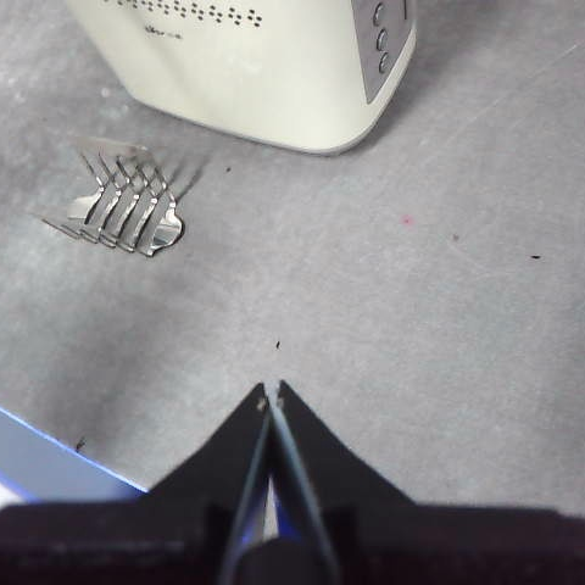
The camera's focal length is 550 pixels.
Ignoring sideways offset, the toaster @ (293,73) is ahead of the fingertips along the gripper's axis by 280 millimeters.
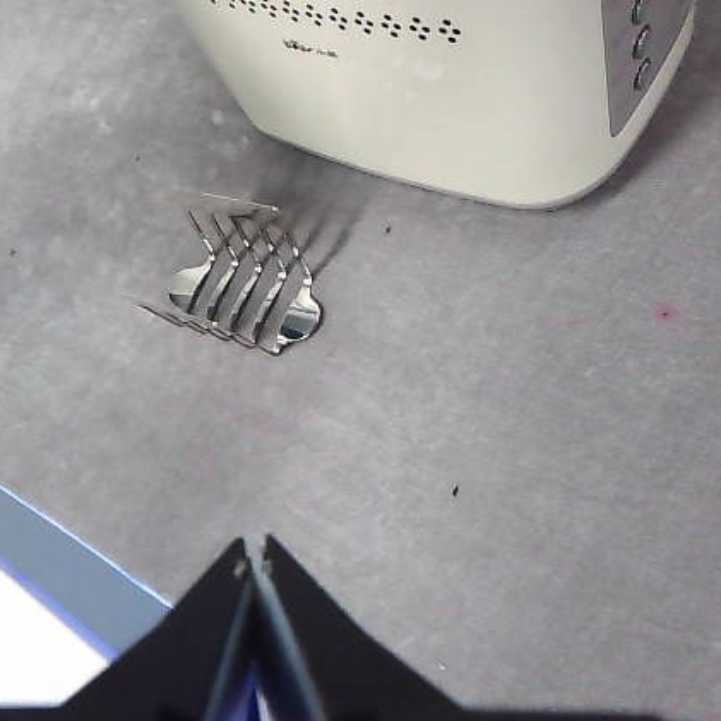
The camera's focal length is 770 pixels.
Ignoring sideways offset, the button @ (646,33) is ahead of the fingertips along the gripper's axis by 273 millimeters.
